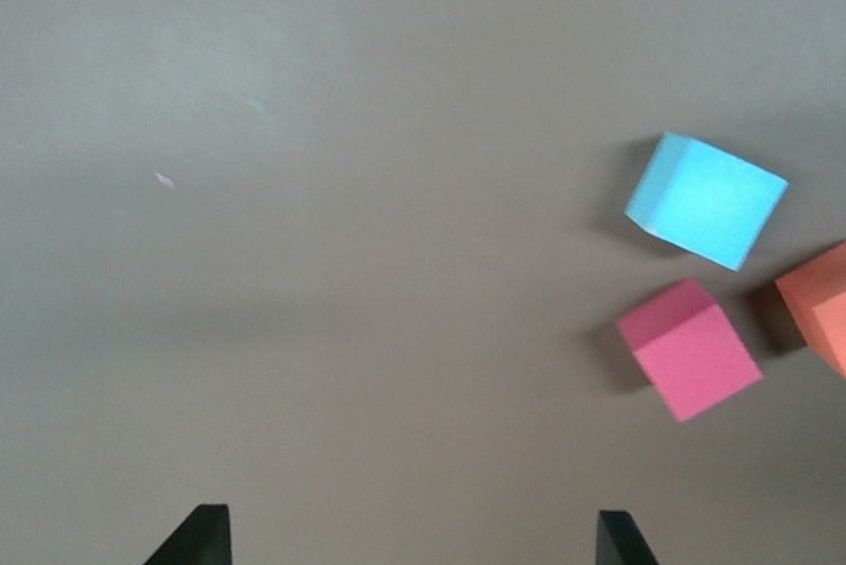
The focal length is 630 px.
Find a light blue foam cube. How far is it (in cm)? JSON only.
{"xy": [703, 200], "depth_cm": 36.3}
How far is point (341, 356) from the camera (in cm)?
47.4
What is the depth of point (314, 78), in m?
0.41
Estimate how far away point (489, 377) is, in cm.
47.1
